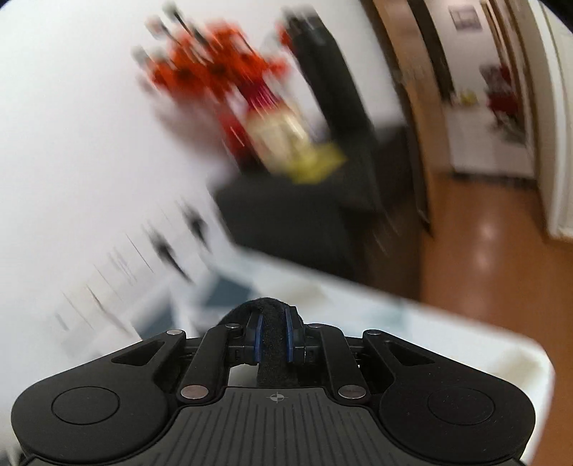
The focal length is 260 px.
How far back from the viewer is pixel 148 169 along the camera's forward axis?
0.474 m

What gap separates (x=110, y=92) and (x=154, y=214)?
0.271 m

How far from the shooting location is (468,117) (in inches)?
74.71

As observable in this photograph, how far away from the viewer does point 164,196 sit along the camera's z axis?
1.648 feet

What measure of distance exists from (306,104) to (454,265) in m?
1.305

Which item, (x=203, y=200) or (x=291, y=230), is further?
(x=203, y=200)

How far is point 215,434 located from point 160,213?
1.679 ft

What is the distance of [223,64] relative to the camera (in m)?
0.390

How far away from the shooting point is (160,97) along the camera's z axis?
459mm

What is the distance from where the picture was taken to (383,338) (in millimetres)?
83

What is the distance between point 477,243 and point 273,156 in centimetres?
164.2

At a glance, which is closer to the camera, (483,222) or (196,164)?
(196,164)

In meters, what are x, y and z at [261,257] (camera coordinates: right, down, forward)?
(-0.020, 0.013, 0.516)

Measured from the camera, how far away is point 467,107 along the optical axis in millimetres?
1860

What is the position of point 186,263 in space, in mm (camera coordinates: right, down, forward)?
(-177, 26, 545)

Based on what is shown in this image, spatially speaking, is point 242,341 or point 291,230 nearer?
point 242,341

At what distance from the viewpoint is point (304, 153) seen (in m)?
0.367

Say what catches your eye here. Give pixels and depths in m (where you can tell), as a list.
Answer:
- black knit (274,344)
- brown wooden floor (484,251): 1.301 m
- tabletop (466,344): 0.220 m
